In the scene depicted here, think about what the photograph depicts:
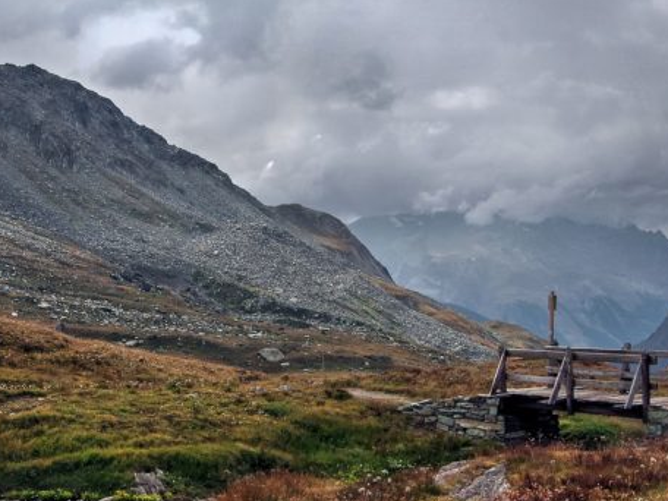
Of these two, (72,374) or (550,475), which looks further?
(72,374)

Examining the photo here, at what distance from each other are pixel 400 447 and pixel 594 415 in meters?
9.74

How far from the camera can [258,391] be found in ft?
132

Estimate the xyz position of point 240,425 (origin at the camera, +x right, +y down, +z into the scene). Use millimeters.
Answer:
(-4072, 7698, 33286)

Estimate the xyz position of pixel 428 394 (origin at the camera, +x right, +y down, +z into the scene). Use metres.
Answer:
(5.28, 8.20, 43.29)

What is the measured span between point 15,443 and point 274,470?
1024cm

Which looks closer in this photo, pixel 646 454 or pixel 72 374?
pixel 646 454

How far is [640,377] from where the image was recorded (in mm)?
30055

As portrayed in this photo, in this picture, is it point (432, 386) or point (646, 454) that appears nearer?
point (646, 454)

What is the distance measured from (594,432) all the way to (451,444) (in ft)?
18.9

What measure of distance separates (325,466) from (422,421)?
642 cm

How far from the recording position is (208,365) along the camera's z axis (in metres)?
65.7

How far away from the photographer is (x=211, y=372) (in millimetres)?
56482

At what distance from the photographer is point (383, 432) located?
33911 mm

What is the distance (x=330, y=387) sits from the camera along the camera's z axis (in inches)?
1637

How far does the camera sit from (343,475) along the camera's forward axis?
1151 inches

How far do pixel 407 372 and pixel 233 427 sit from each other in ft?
75.3

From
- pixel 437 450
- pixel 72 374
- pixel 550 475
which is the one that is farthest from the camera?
pixel 72 374

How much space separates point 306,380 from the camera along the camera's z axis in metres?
47.5

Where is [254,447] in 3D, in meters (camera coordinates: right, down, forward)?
(-3.25, 8.05, 30.88)

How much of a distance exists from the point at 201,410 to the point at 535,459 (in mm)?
16342

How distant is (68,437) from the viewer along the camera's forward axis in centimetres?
2980

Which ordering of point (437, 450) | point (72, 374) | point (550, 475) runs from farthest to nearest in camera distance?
point (72, 374) → point (437, 450) → point (550, 475)
